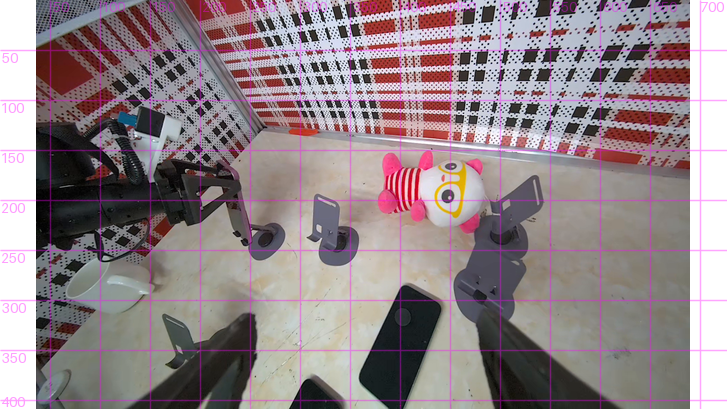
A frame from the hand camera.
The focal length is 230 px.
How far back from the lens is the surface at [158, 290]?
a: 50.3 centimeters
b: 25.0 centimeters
a
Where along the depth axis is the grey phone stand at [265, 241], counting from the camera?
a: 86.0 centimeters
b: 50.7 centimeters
b
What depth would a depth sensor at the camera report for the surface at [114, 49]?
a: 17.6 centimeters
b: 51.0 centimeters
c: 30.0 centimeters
b
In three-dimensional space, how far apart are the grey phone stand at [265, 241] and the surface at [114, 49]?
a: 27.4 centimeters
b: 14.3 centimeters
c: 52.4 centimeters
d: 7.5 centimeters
c
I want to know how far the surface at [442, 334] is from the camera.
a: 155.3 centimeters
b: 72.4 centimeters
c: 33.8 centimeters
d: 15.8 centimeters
c
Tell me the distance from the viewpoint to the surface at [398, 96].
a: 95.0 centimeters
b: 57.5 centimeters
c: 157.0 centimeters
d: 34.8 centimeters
b
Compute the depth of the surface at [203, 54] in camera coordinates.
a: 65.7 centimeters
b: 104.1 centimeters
a
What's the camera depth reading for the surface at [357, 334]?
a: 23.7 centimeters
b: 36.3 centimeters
b
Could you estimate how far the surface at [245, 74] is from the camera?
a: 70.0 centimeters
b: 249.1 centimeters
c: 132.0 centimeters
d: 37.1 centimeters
a
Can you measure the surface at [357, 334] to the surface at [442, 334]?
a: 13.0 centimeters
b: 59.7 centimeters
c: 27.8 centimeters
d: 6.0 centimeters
a
